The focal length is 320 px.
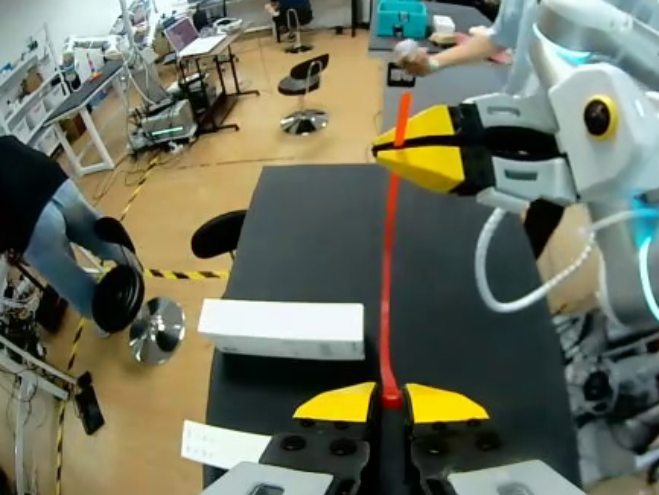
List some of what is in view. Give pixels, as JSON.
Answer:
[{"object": "thin red tape", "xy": [390, 268]}]

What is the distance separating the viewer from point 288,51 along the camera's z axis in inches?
139.97

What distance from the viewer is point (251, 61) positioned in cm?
345.5

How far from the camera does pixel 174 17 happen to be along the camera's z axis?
3.547 m

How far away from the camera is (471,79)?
1.489m

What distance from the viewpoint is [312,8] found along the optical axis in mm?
3644

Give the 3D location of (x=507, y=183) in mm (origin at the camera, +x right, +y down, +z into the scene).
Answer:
(102, -38, 165)

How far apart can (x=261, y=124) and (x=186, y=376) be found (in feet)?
6.575

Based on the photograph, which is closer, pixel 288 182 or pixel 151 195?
pixel 288 182

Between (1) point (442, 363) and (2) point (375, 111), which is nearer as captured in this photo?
(1) point (442, 363)

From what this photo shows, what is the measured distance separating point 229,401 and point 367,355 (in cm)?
27.8

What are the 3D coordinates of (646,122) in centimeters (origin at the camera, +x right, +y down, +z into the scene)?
(16.7, -7.2, 10.1)

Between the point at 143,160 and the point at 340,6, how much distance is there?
328.4cm

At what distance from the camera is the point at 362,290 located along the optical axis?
0.644 m

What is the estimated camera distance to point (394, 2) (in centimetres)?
168.8

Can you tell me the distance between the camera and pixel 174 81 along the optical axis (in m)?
3.405

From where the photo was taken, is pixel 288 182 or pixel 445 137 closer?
pixel 445 137

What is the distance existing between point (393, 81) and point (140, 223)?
186.6 cm
